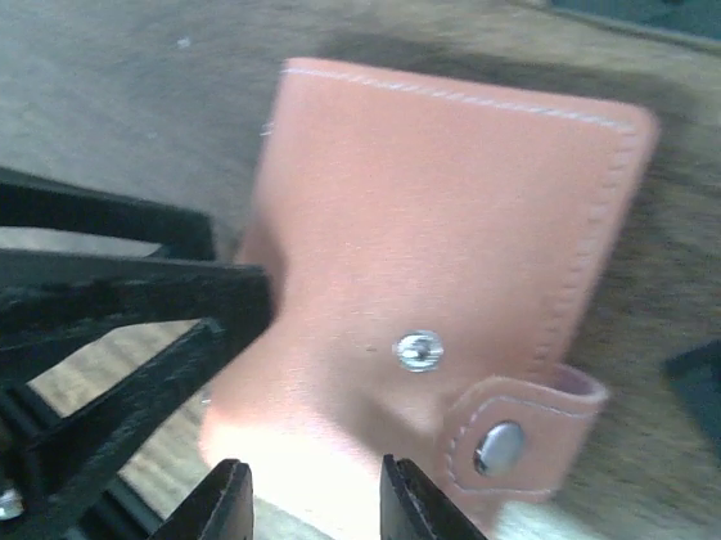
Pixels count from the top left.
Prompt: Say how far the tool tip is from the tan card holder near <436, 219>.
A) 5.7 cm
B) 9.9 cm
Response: A

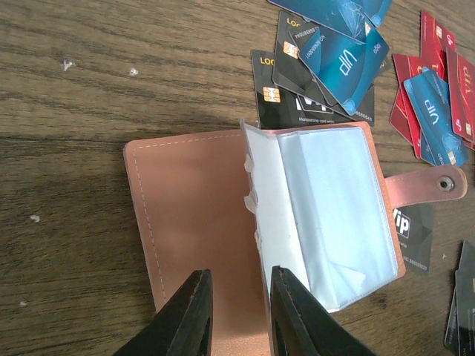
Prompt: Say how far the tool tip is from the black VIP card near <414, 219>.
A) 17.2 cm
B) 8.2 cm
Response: A

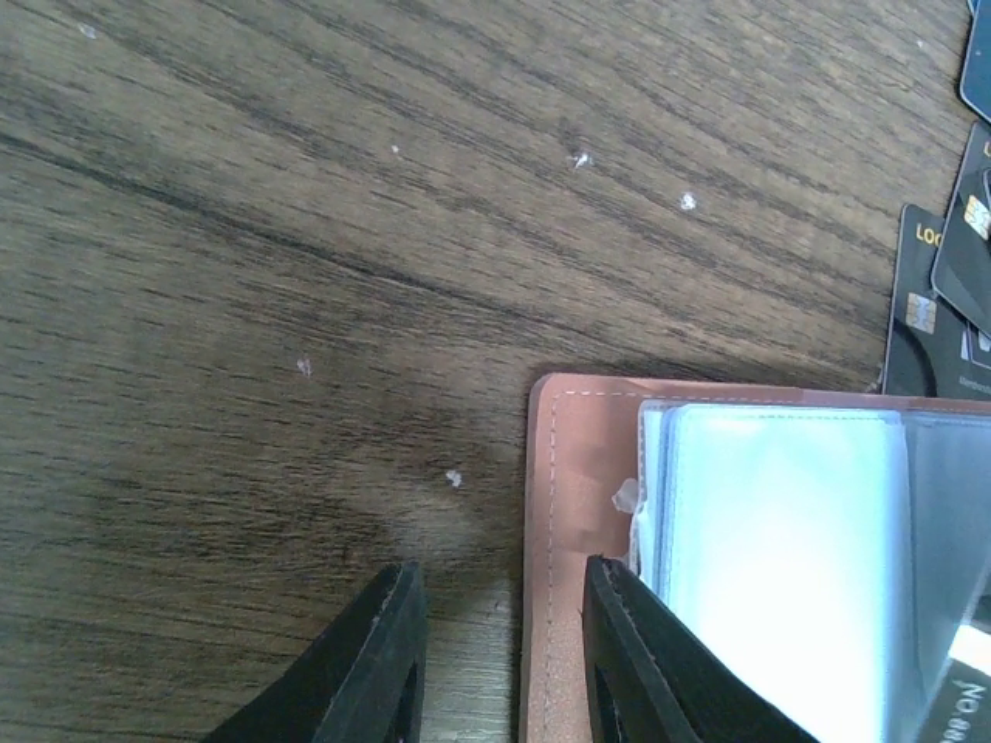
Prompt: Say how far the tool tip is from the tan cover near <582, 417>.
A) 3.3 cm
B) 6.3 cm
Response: A

